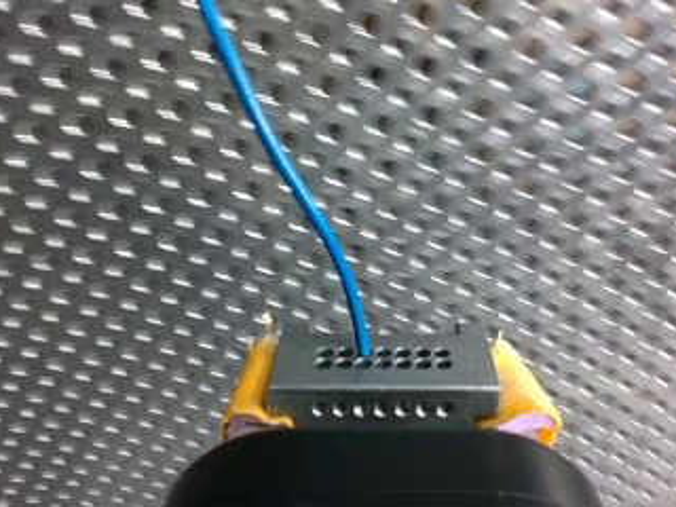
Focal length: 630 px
The dark grey connector at 383,385 appears at a camera distance of 110 mm.
The point at 189,243 appears at a camera distance of 294 mm.
The point at 658,254 appears at a camera distance of 289 mm.
The point at 601,296 appears at a camera distance of 303 mm.
The point at 446,241 appears at a camera distance of 291 mm.
